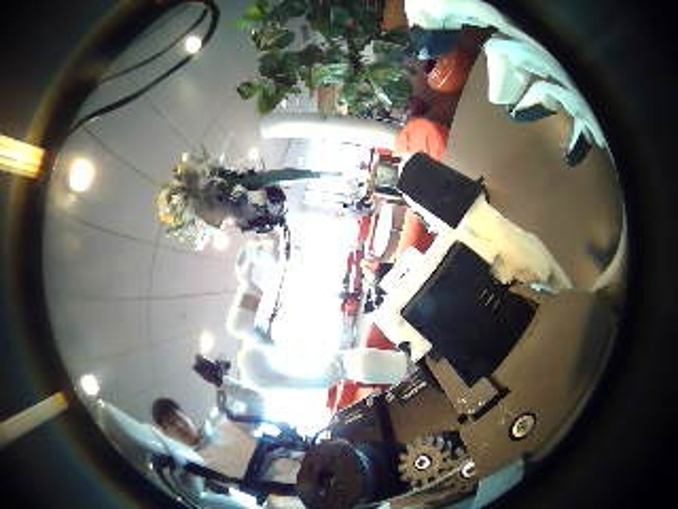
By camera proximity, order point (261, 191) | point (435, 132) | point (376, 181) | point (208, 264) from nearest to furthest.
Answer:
point (376, 181)
point (261, 191)
point (435, 132)
point (208, 264)

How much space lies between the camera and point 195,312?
5.518 ft

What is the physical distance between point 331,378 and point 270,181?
1.698ft

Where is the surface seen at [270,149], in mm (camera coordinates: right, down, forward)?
(-1507, -2404, 3250)

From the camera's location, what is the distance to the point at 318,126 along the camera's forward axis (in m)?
2.578

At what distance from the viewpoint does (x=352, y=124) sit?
7.961ft

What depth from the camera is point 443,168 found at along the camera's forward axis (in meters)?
0.152

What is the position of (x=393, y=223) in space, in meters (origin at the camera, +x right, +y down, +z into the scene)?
(0.754, -0.345, 1.952)

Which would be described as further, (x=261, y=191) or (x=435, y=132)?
(x=435, y=132)

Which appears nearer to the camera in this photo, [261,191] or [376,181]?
[376,181]

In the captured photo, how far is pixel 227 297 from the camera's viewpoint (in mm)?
2349

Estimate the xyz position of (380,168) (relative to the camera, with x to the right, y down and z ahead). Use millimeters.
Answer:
(85, -150, 266)

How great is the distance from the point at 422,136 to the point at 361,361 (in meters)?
1.919

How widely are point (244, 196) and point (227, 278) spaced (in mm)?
2615

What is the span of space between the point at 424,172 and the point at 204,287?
8.728 ft

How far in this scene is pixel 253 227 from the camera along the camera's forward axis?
0.396m

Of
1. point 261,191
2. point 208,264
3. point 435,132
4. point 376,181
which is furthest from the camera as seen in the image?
point 208,264

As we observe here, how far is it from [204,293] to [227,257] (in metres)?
0.705

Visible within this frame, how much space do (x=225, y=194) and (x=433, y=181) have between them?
1.336 ft

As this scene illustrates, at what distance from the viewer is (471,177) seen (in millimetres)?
314

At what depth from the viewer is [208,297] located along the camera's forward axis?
1935 millimetres

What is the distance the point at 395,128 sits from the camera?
2307mm
